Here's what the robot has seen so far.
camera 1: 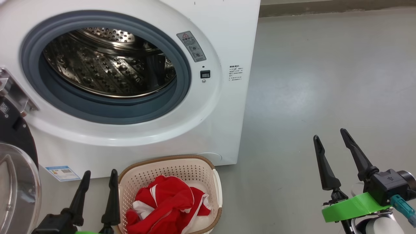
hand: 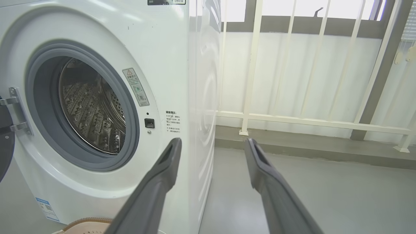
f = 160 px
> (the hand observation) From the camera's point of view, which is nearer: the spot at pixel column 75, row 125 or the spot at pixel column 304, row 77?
The spot at pixel column 75, row 125.
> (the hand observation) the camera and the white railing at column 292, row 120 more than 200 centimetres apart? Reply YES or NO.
NO.
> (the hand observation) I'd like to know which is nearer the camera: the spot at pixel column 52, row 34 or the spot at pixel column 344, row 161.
The spot at pixel column 52, row 34.
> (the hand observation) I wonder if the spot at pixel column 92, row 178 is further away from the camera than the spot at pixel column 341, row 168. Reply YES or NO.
NO.
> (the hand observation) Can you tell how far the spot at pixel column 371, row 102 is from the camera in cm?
102.2 centimetres.
